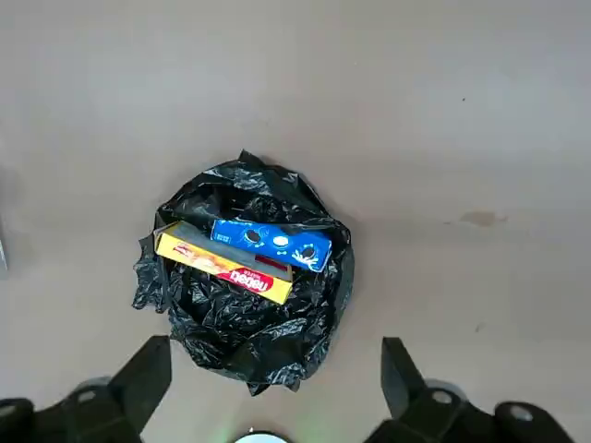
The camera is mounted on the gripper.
Operator: In the direction the gripper is pointing, how far off is the blue packet at pixel [305, 249] in millimetres? Number only.
Robot: 381
Operator: distance left right from fingers to the blue packet at pixel [305, 249] in millimetres?
Robot: 14 right
